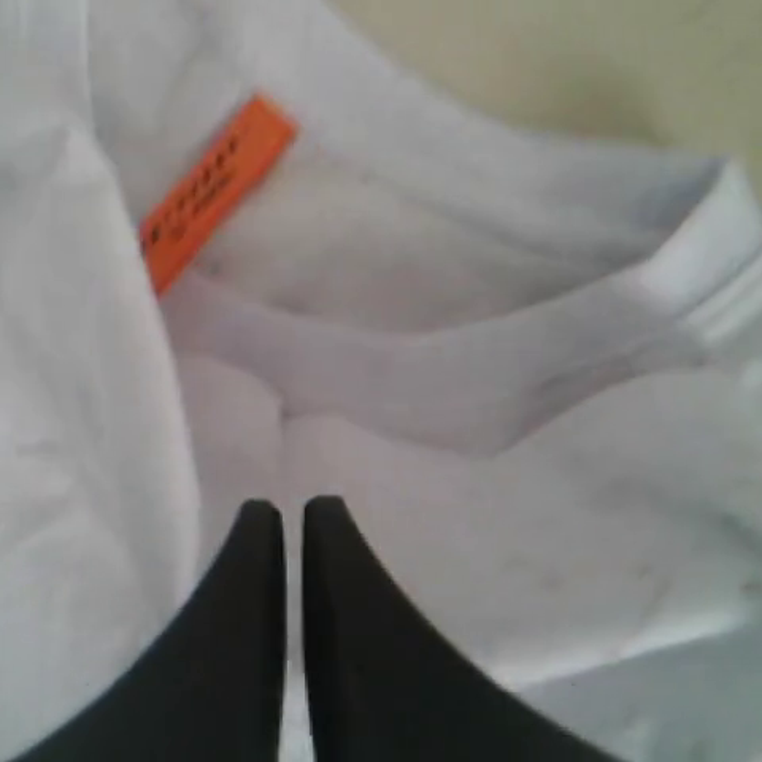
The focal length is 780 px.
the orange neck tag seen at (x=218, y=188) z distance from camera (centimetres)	19
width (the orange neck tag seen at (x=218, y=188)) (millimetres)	15
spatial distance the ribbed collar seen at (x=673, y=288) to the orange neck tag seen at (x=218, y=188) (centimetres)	11
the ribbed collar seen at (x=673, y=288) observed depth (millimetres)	170
